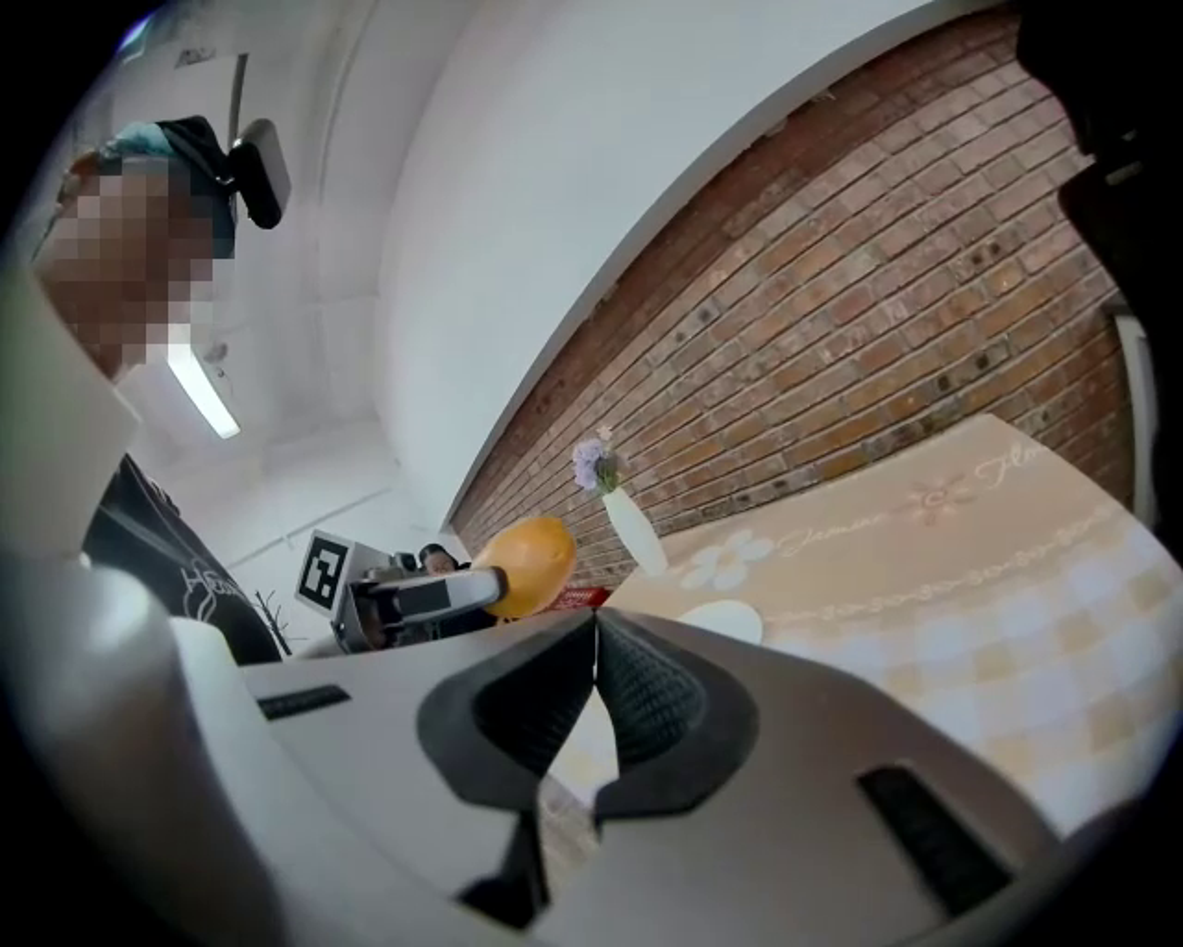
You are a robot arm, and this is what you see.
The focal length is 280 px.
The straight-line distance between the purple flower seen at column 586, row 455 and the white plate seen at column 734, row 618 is 15.3 in.
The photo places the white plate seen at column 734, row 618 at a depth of 12.6 in.
